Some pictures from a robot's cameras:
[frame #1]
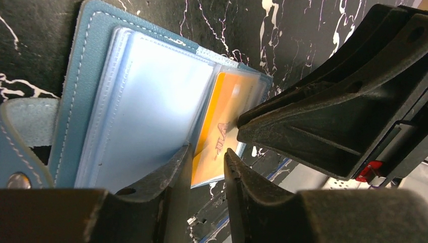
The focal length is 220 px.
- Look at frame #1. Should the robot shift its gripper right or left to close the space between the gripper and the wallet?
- left
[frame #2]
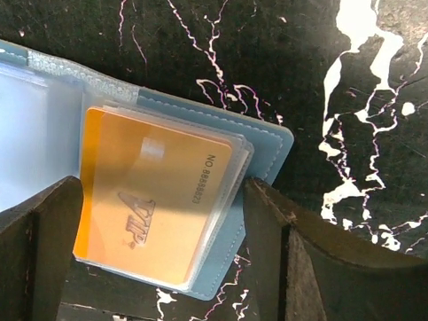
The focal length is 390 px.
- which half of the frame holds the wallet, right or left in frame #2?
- left
